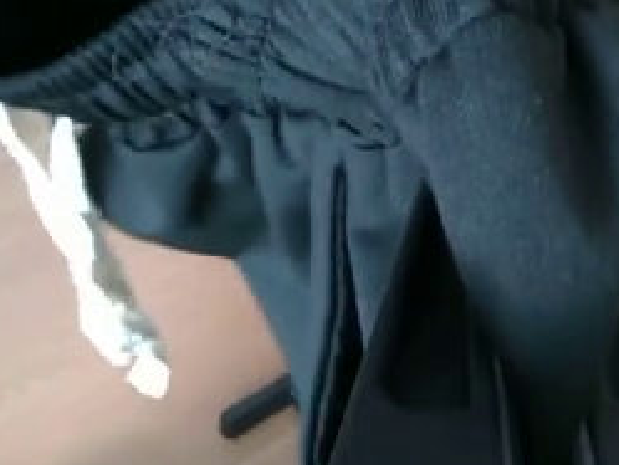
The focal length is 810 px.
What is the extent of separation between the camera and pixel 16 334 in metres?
1.41

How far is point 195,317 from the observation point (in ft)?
4.78

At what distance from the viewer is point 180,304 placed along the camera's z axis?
4.840 ft

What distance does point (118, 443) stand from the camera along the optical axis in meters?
1.30

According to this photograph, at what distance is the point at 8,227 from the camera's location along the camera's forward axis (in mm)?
1557
